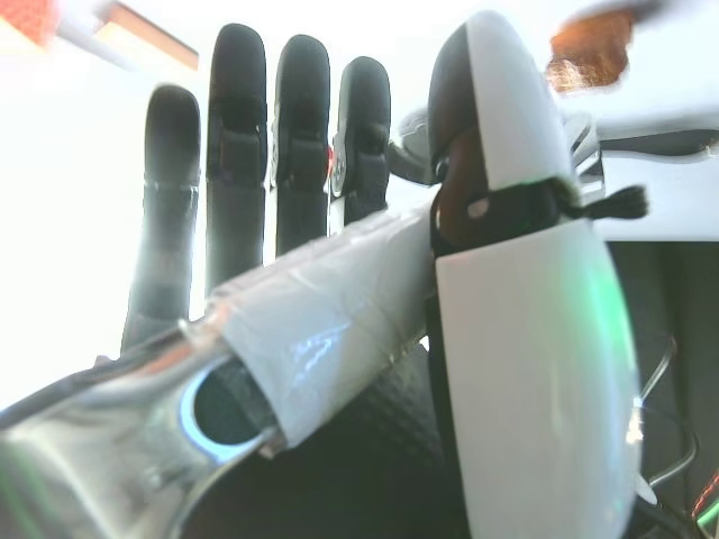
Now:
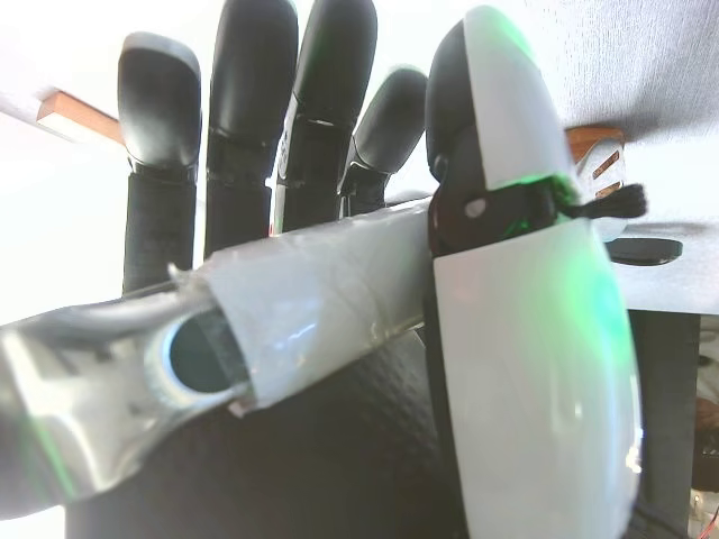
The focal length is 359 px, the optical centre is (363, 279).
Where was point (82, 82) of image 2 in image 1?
out of view
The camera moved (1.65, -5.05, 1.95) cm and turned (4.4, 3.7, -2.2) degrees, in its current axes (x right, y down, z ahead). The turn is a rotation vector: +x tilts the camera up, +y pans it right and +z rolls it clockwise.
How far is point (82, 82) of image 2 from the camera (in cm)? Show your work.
Match in image 1: out of view, so can't triangulate
Depth ≈ 18.3 cm
